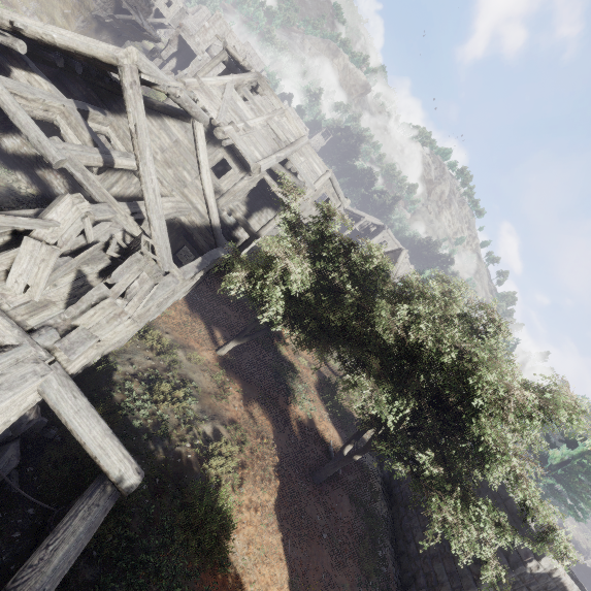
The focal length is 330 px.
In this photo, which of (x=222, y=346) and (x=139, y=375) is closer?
(x=139, y=375)

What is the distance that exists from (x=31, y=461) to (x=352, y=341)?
848 cm

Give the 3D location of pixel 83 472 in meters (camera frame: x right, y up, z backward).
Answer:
(-4.62, -3.85, -7.53)

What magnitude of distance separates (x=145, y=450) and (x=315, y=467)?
634cm

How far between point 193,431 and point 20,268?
640 centimetres

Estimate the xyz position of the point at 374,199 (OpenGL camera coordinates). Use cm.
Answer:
(1929, 2326, -7810)

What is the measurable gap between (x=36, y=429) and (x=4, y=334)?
11.5 ft

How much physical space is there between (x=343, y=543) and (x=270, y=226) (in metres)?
15.2

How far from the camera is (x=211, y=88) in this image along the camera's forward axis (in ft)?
51.6

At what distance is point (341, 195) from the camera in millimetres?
20992

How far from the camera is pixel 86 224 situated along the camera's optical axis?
7241 mm

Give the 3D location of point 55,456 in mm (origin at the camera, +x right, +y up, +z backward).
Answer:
(-5063, -3382, -7290)

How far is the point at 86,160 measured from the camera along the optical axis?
9.57 metres

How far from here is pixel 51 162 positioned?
337 inches

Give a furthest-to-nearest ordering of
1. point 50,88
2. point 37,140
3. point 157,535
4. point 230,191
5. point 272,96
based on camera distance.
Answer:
point 272,96 > point 230,191 > point 50,88 > point 37,140 > point 157,535

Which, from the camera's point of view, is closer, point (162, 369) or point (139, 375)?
point (139, 375)

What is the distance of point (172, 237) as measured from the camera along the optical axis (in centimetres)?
1408

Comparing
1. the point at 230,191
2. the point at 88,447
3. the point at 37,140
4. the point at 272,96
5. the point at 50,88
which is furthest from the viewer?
the point at 272,96

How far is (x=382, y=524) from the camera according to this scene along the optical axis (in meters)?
13.4

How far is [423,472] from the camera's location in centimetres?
939

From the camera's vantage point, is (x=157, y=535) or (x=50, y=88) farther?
(x=50, y=88)

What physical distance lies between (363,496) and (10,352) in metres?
13.2

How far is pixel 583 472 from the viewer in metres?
23.0
